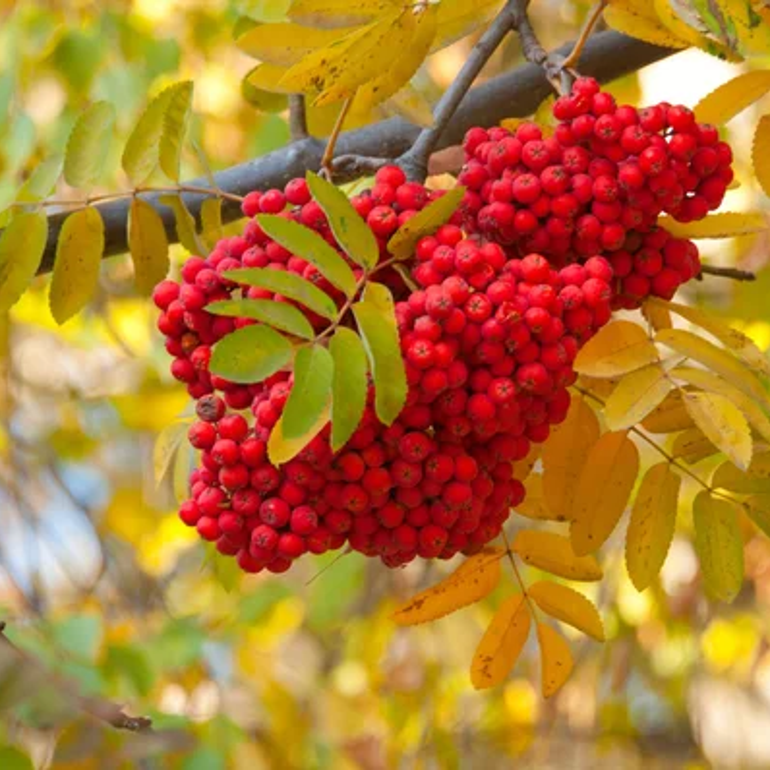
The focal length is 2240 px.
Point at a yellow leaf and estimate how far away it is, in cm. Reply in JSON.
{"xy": [652, 525], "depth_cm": 74.0}
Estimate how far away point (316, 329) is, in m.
0.672
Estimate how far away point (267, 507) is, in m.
0.660
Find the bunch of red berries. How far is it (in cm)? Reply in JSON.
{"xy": [598, 184], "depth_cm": 67.0}
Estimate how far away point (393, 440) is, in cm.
65.9
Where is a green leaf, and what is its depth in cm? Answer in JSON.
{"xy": [382, 351], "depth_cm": 63.5}
